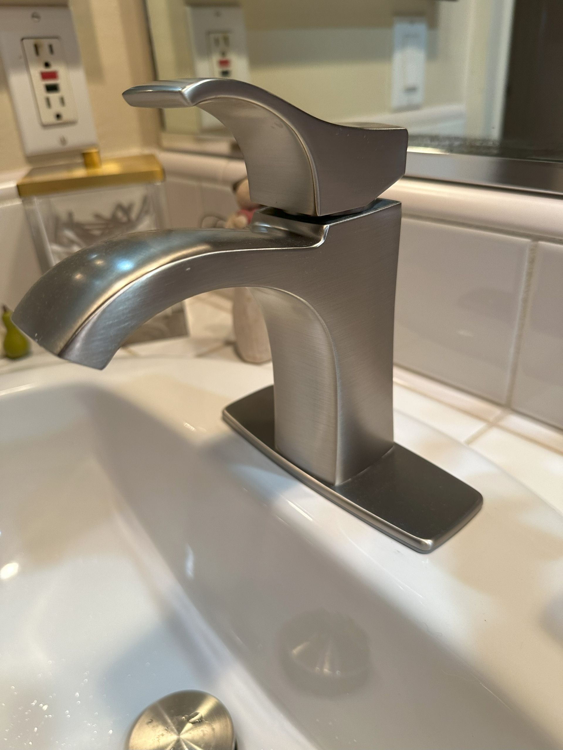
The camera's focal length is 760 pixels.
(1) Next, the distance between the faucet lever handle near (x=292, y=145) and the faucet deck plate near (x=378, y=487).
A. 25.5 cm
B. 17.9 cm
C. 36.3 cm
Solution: B
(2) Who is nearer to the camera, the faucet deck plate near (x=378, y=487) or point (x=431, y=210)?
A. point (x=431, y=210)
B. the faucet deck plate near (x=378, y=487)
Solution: B
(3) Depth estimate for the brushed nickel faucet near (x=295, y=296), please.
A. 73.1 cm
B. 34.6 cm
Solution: B
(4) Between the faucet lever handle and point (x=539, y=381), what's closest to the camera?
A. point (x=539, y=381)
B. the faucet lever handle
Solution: B
